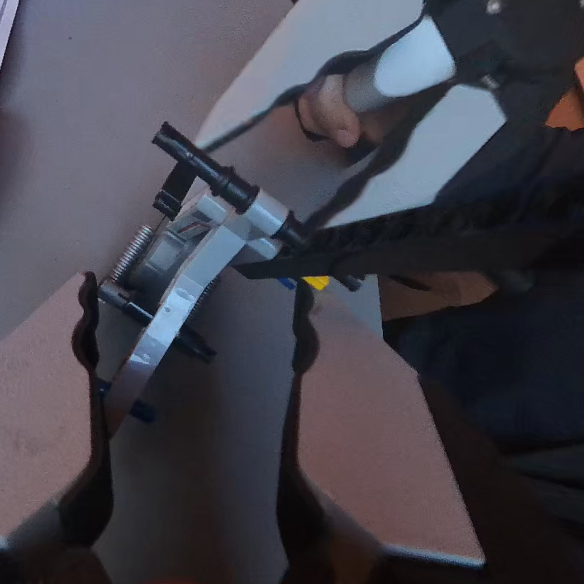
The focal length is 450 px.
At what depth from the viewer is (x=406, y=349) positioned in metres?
0.36

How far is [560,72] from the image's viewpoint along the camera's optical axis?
19.8 cm

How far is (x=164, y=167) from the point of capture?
0.22 m

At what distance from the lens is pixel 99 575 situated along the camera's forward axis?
0.05m

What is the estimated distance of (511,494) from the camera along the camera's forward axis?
7.6 cm

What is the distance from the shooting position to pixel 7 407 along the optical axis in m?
0.07

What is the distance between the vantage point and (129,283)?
0.13 metres

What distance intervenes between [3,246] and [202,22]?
8.53 inches

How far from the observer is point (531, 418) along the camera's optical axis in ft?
0.95

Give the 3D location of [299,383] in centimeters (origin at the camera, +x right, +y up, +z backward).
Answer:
(0.0, -2.0, -9.9)

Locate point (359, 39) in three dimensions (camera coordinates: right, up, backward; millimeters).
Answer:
(18, 83, -163)

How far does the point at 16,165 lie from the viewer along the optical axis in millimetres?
161

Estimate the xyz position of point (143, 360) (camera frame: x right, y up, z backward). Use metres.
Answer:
(-0.040, -0.018, -0.111)
